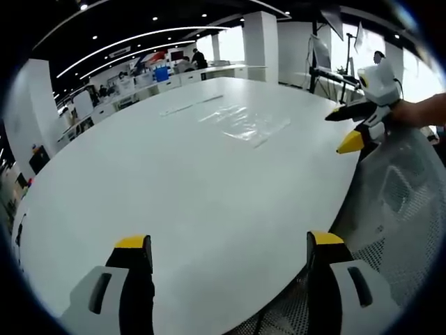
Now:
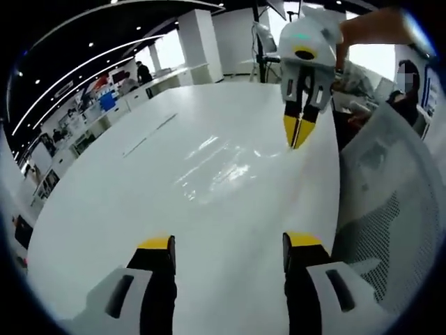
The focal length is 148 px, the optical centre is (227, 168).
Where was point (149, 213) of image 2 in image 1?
[170, 155]
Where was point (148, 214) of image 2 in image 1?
[169, 156]
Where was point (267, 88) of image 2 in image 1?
[314, 98]
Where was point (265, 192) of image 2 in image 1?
[277, 165]
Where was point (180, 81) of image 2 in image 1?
[235, 74]
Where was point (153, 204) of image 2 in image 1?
[177, 150]
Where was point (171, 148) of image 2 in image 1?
[209, 117]
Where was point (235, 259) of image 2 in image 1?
[227, 206]
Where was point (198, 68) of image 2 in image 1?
[256, 68]
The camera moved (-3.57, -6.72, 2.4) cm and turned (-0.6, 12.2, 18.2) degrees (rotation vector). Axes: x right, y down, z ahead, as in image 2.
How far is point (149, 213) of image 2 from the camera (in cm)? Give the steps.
In image 1: (170, 155)
Lens distortion: too large to triangulate
Depth ≈ 24.3 cm
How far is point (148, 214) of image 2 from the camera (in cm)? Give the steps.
In image 1: (169, 156)
Lens distortion: too large to triangulate
Depth ≈ 24.2 cm
